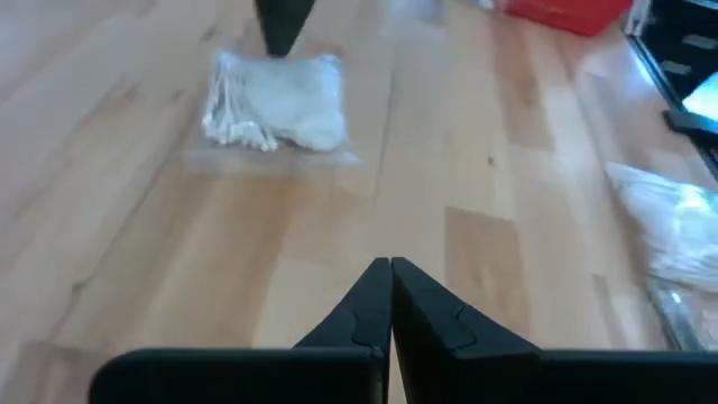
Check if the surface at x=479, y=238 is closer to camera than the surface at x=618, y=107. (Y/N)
Y
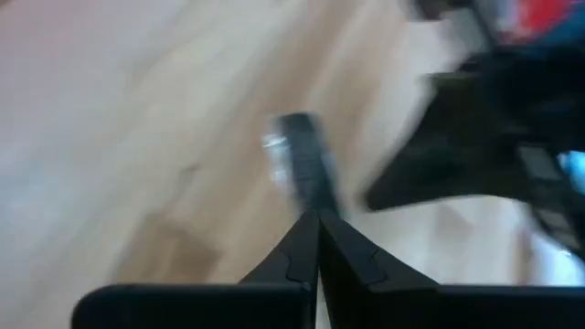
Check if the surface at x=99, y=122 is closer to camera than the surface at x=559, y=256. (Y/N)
Y
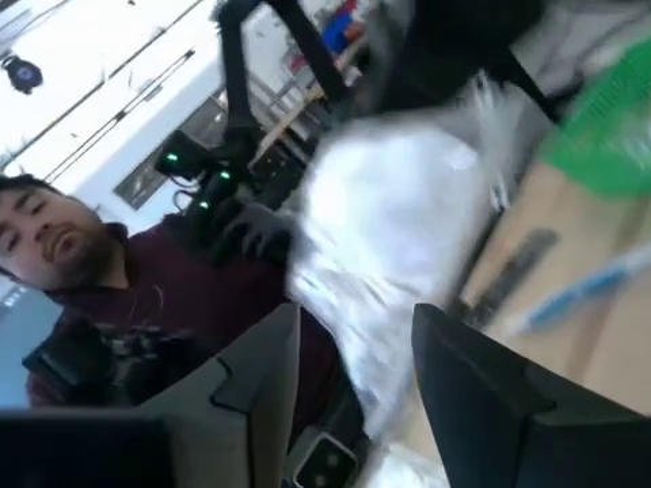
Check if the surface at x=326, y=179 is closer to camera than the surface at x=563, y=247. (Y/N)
Y
